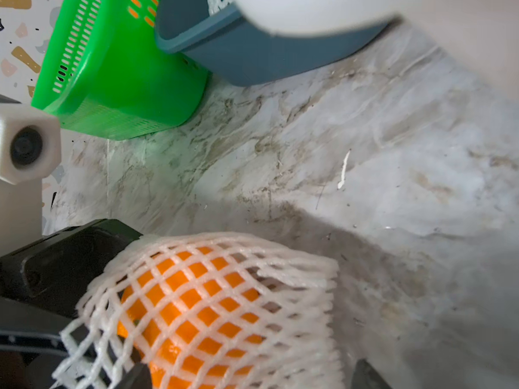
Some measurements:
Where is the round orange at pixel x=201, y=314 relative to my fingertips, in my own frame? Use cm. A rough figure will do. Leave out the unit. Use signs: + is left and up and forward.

(2, 1, 2)

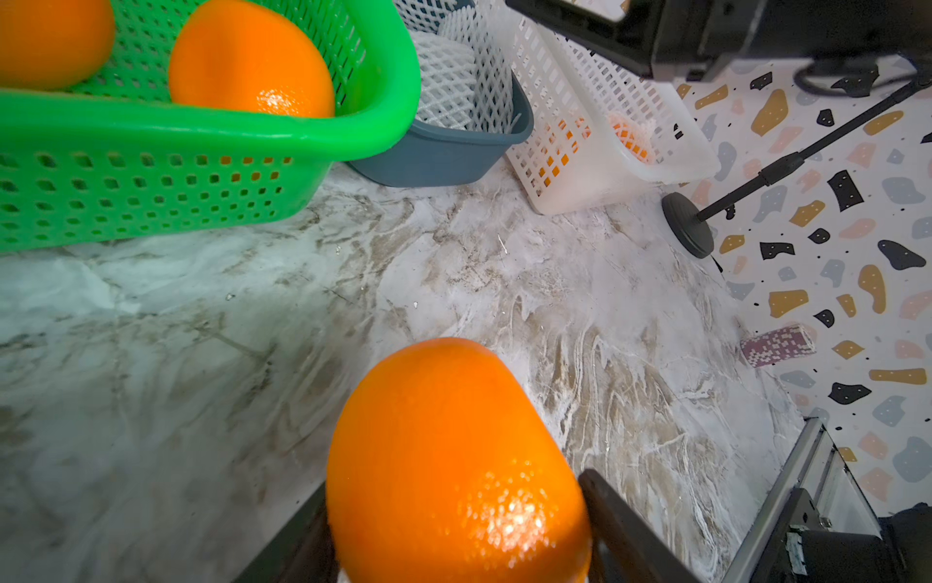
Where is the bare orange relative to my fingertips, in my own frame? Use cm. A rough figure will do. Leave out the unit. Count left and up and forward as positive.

(0, 3, -1)

